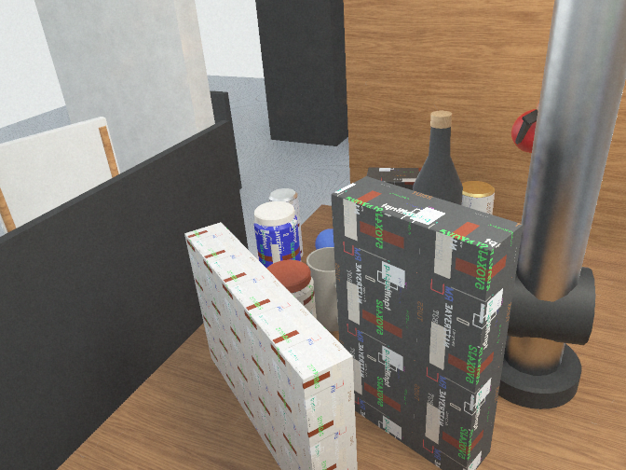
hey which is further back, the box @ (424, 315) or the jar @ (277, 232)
jar
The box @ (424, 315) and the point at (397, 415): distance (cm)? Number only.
16.5
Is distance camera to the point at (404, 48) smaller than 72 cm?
No.
